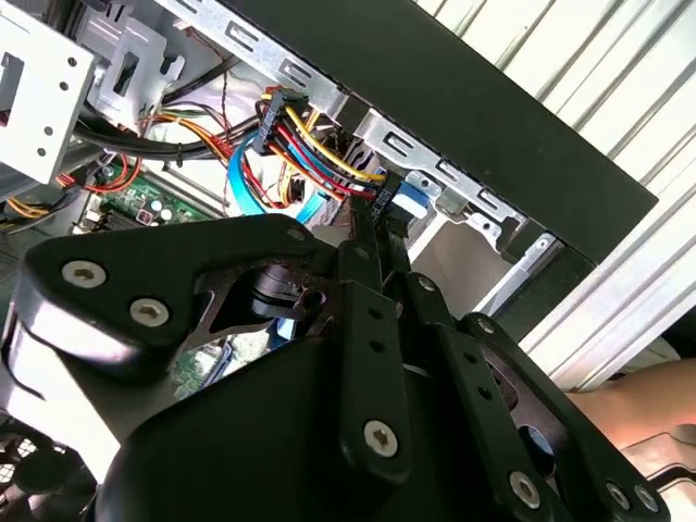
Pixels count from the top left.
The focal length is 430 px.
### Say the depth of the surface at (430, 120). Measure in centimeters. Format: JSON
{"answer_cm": 16.2}

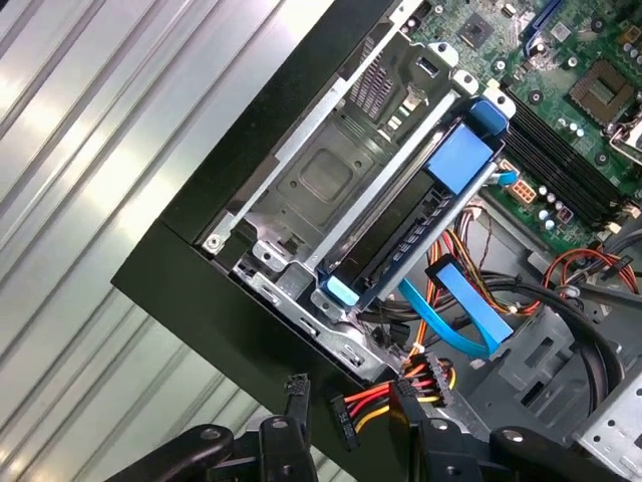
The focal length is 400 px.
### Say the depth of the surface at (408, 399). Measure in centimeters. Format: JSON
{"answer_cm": 13.2}

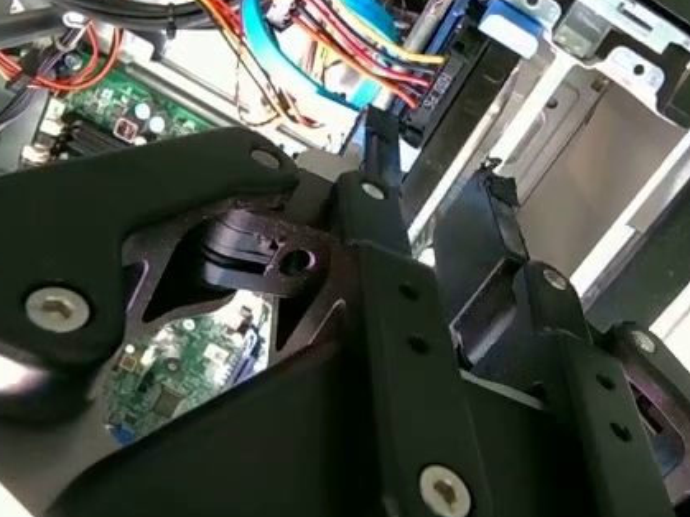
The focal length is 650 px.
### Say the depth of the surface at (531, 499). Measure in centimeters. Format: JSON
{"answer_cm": 7.6}

